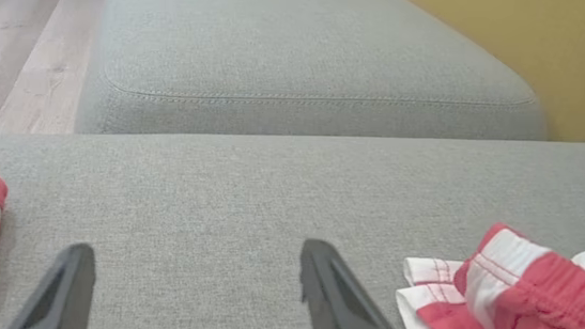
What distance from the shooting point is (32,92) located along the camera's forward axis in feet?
4.185

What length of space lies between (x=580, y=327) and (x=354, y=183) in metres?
0.181

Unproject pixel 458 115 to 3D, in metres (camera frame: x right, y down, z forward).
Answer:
(0.185, -0.054, 0.646)

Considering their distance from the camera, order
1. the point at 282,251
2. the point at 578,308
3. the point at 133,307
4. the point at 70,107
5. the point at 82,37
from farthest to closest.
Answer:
the point at 82,37 → the point at 70,107 → the point at 282,251 → the point at 133,307 → the point at 578,308

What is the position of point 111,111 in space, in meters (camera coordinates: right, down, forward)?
(-0.197, -0.060, 0.558)

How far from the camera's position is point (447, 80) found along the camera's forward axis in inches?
26.14

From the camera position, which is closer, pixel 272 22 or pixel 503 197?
pixel 503 197

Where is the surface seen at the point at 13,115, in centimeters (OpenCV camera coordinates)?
(-65.6, -12.1, 115.8)

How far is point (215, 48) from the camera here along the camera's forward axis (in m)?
0.625

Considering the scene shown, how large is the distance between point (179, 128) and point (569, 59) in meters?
0.500

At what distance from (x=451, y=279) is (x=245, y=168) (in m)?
0.153

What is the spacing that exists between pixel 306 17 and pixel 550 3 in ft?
1.036

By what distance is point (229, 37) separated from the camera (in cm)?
65.4

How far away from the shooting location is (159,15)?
0.713 m

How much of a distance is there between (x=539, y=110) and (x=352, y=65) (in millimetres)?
249

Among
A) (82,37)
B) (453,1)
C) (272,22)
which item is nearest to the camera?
(272,22)

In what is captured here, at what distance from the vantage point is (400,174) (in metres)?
0.372

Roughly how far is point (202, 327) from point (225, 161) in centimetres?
16.3

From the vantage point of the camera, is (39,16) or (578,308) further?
(39,16)

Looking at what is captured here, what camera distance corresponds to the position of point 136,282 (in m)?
0.233

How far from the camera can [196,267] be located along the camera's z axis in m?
0.250

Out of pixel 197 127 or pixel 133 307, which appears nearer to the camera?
pixel 133 307

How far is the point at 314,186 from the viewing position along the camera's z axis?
34.2cm
